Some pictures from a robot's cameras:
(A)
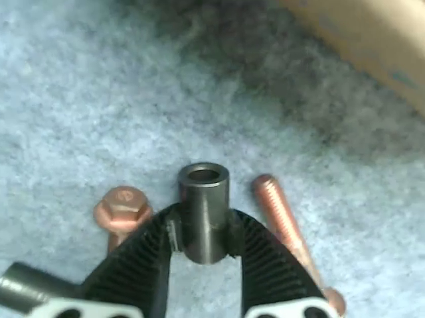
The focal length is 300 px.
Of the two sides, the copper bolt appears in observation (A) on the left.
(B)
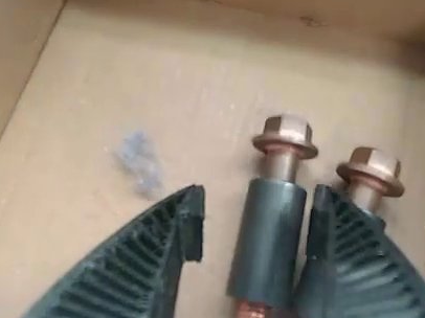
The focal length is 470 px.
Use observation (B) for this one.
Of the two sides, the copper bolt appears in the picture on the right.
